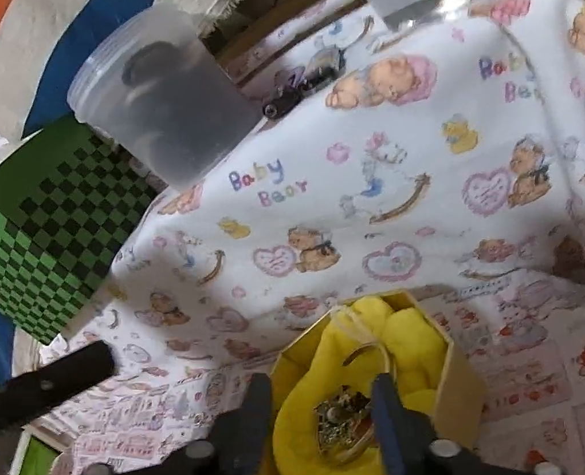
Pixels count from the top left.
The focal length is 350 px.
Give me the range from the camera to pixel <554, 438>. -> 0.10 meters
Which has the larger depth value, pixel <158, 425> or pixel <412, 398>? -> Pixel <158, 425>
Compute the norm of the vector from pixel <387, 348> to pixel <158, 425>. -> 0.28 meters
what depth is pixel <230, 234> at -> 0.21 meters
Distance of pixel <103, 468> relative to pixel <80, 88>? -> 0.20 meters
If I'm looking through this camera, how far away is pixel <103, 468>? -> 0.06 meters
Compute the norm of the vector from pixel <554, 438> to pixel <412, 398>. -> 0.07 meters
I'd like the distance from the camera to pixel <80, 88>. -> 0.17 meters
